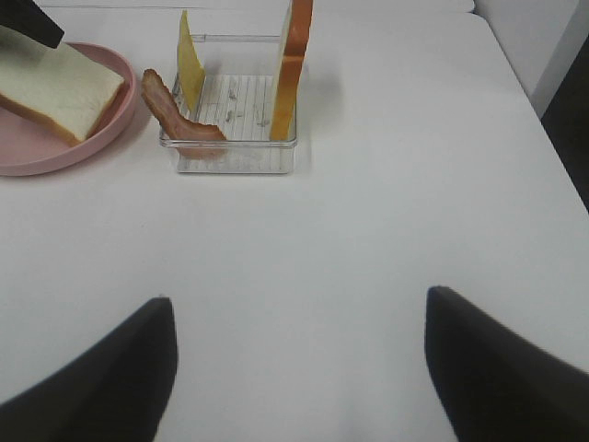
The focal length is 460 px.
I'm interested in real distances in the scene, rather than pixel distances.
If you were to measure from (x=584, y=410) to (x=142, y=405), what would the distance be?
0.08 metres

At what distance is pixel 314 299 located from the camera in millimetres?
379

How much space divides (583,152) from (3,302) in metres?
0.63

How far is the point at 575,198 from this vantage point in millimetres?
454

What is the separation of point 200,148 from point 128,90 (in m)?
0.16

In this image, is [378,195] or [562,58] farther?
[562,58]

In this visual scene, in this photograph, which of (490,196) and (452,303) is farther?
(490,196)

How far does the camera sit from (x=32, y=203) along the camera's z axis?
44.4cm

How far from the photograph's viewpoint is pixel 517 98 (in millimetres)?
555

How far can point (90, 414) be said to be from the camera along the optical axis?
2.84 inches

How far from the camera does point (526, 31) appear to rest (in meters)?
0.57

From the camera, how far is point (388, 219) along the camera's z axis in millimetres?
434

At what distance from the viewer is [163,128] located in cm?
44.4

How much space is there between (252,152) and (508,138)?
284 millimetres

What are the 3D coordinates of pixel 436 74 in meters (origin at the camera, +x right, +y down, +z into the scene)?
(0.181, -0.164, 0.585)

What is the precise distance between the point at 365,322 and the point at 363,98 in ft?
0.95

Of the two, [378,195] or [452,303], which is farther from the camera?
[378,195]

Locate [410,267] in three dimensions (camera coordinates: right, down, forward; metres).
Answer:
(0.102, 0.055, 0.400)

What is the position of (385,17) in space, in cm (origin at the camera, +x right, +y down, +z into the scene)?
(13.2, -26.9, 67.0)

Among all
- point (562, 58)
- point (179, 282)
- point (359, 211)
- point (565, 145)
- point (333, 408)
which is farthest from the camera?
point (565, 145)

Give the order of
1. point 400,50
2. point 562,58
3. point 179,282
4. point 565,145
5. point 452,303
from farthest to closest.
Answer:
point 400,50 > point 565,145 > point 562,58 > point 179,282 > point 452,303

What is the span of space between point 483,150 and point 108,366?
48.5 cm

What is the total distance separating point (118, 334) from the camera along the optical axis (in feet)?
0.31
